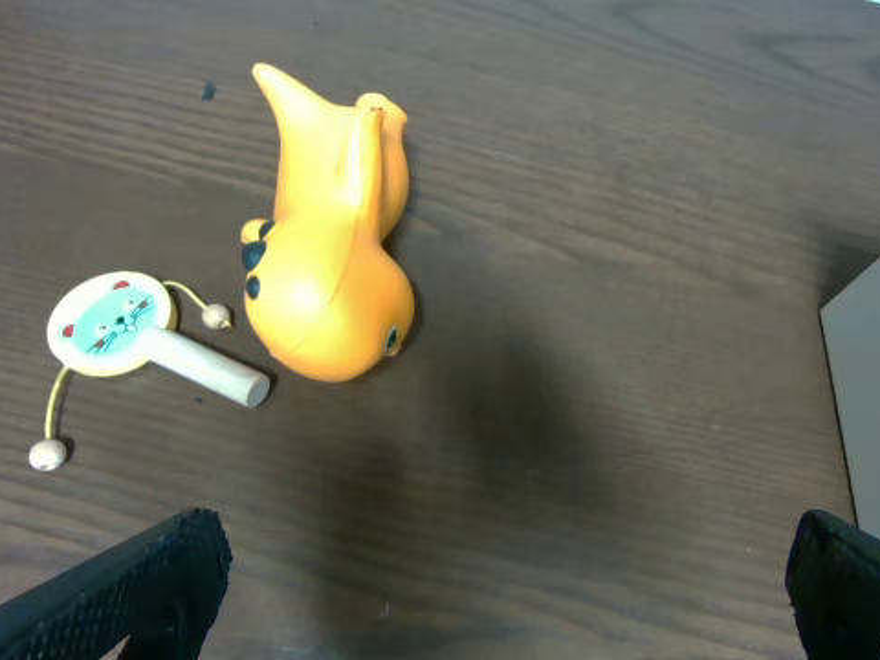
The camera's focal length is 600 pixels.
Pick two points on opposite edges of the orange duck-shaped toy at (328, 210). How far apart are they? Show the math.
True size ≈ 12.2 cm
Edge pixels: (328, 101), (328, 380)
Size in pixels = 380 - 101 = 279 px
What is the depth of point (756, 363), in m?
0.307
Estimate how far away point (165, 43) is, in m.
0.361
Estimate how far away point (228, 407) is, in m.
0.256
